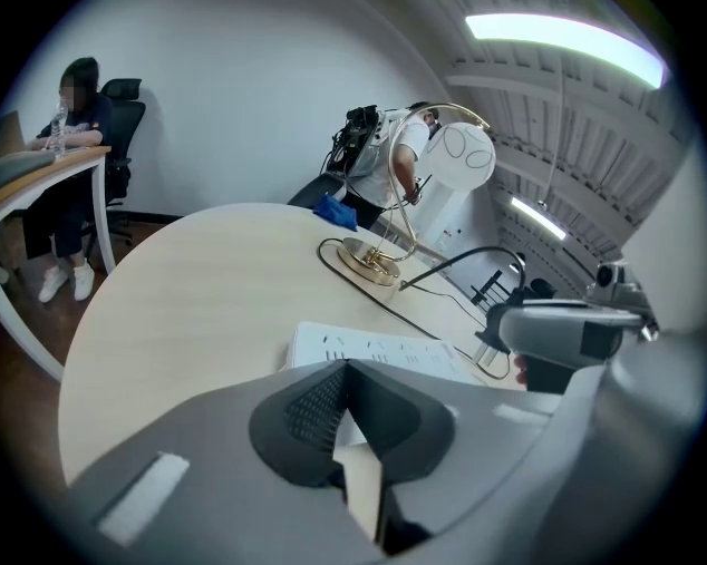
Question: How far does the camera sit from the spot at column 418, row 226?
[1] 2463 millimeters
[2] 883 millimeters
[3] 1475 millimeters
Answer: 1

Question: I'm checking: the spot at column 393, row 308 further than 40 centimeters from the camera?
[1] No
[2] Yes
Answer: 1

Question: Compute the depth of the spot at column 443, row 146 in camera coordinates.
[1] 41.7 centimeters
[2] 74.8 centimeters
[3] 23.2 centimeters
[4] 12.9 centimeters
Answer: 3

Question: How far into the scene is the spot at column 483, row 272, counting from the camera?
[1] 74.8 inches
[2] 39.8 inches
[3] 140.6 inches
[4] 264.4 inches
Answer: 3

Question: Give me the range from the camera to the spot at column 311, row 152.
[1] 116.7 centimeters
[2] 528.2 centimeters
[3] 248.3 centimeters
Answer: 1

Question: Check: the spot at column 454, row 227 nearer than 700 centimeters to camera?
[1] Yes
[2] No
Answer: 1

